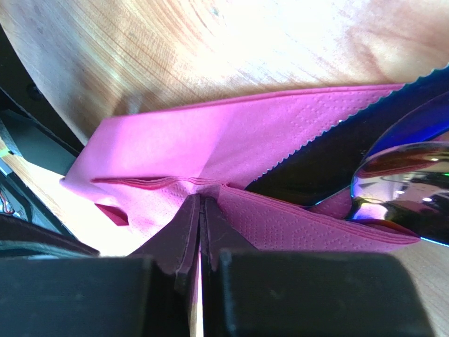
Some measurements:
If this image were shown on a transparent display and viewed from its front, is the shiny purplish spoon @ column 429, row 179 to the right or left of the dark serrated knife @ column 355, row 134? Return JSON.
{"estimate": "right"}
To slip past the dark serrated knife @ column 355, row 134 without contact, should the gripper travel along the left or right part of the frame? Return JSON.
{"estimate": "left"}
